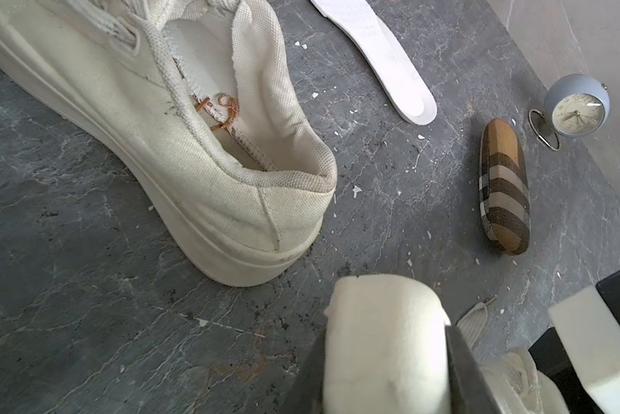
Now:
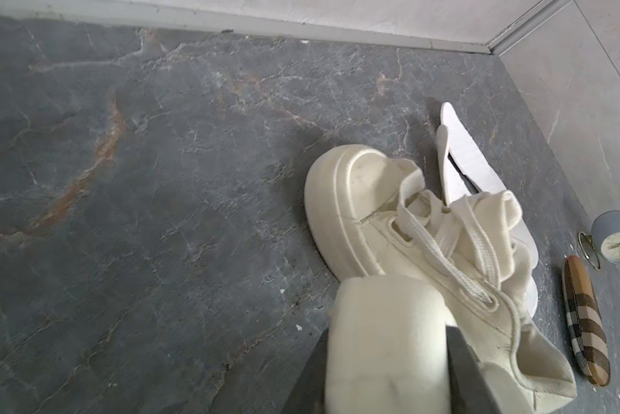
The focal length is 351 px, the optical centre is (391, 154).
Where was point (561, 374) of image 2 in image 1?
[310, 167]
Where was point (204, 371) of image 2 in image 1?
out of view
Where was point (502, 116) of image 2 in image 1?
out of view
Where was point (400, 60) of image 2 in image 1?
out of view
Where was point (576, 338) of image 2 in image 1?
[484, 201]
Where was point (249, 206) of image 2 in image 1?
out of view
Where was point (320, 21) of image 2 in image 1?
out of view
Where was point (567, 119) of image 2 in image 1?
out of view
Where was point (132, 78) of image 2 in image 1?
out of view
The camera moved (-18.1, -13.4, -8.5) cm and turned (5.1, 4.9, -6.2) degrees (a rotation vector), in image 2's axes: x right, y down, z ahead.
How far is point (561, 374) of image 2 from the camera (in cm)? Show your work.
Match in image 1: (310, 167)
Lens distortion: small, but non-square pixels can throw off triangulation
Depth by eye ~ 25.9 cm
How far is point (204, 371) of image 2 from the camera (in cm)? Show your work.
Match in image 1: out of view, so can't triangulate
Depth by eye ~ 18.4 cm
